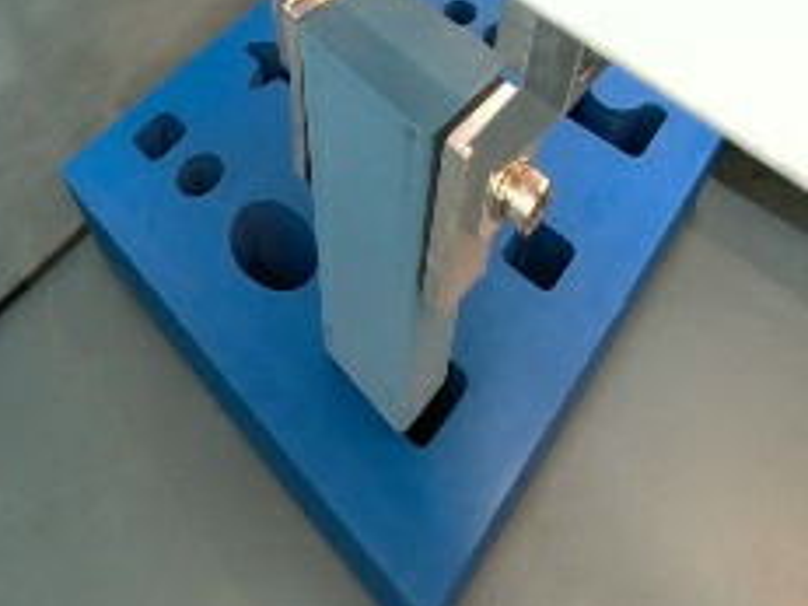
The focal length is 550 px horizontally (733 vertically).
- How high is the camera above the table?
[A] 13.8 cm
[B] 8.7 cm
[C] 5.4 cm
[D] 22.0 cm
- D
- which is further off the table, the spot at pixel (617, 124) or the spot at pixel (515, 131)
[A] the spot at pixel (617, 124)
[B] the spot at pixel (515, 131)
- B
